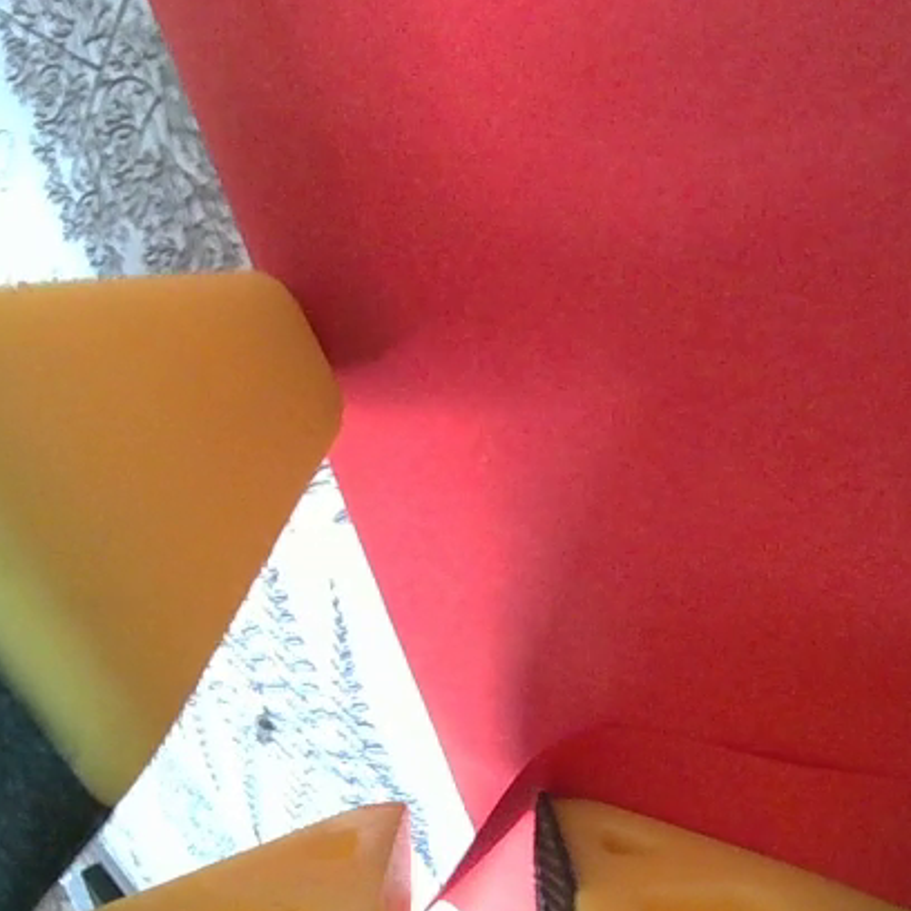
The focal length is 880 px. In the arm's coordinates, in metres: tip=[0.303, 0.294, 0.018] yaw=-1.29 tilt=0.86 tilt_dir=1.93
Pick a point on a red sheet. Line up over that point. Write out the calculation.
Red sheet: at (740, 300)
Where the gripper would land: (504, 822)
Error right in the picture ≈ 0.017 m
Error up in the picture ≈ 0.061 m
Picture right, in the arm's axes = (cos(yaw), sin(yaw)) = (cos(-1.29), sin(-1.29)) = (0.277, -0.961)
Picture up, in the arm's axes = (-sin(yaw), cos(yaw)) = (0.961, 0.277)
Move = error right × picture right + error up × picture up = 0.017 × (0.277, -0.961) + 0.061 × (0.961, 0.277) = (0.063, 0.001) m
New position = tip + move = (0.303, 0.294) + (0.063, 0.001) = (0.366, 0.295) m
Length of the move = √(0.063² + 0.001²) = 0.063 m
Already lined up (within 0.02 m)? 0.063 ≥ 0.02, so no
